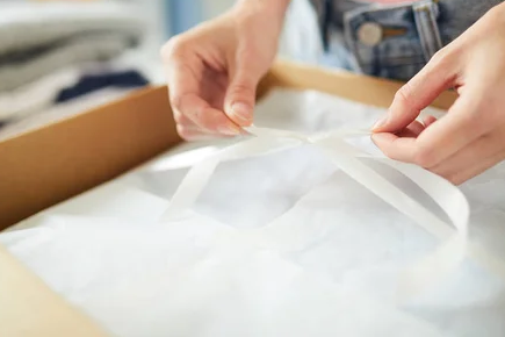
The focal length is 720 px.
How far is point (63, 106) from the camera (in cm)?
81.4
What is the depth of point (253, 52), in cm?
65.3
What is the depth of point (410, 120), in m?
0.520
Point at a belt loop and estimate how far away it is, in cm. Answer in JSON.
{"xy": [427, 27], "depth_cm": 62.6}
